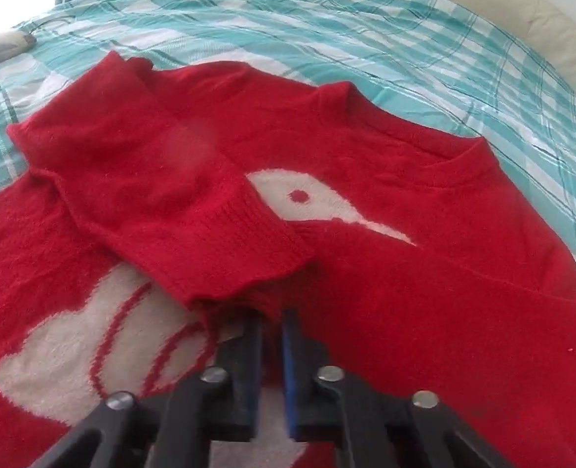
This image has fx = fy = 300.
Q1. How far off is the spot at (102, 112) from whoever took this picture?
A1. It's 17.3 centimetres away.

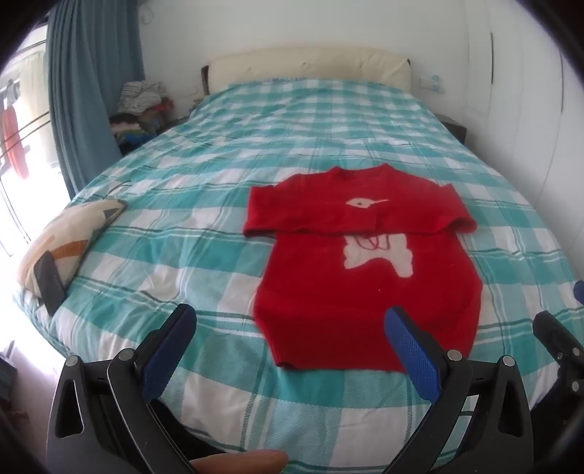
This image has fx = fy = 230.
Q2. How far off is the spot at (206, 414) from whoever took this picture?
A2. It's 17.9 centimetres away.

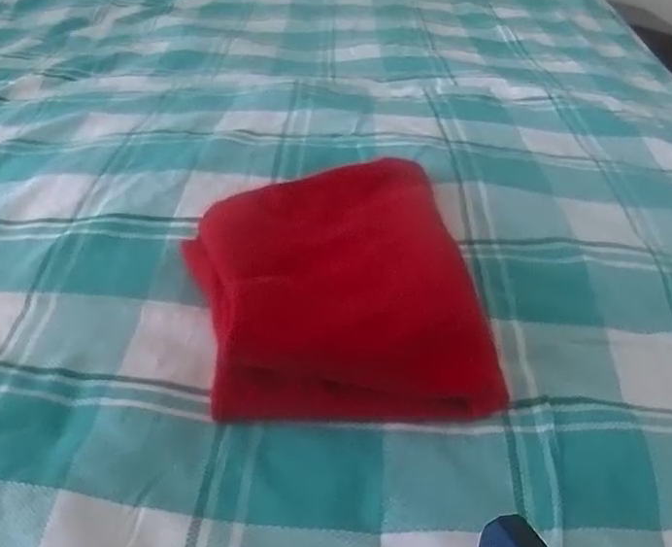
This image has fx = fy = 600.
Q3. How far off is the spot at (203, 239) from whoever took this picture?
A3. It's 44.9 centimetres away.

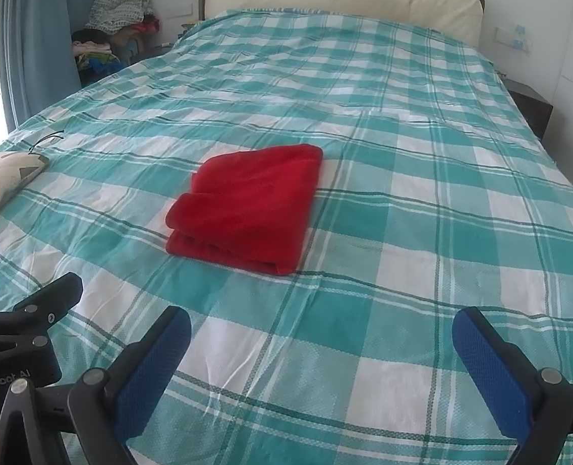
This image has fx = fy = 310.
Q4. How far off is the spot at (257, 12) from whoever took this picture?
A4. It's 136.5 centimetres away.

